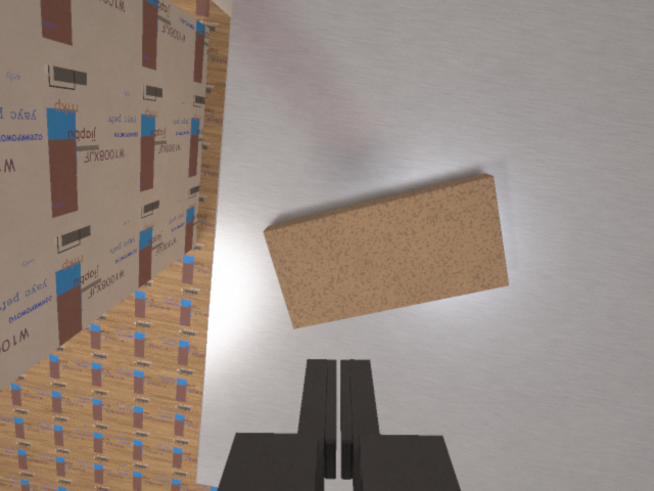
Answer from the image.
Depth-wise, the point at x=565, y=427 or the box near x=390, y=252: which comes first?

box near x=390, y=252

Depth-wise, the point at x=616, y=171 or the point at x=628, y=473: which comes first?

point at x=616, y=171

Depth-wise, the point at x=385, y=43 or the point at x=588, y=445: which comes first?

point at x=385, y=43

